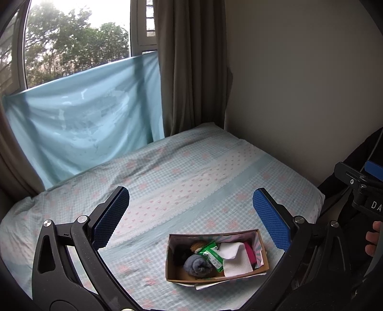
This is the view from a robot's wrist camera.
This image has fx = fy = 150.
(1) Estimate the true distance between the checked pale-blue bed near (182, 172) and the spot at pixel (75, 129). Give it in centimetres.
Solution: 79.5 centimetres
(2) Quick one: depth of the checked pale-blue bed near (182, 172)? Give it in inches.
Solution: 31.3 inches
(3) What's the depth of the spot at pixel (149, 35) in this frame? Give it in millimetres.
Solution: 814 millimetres
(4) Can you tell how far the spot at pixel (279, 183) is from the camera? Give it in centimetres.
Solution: 68.8 centimetres
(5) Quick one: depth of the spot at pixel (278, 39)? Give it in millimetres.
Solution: 612 millimetres
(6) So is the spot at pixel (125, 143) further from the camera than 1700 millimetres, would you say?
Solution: No
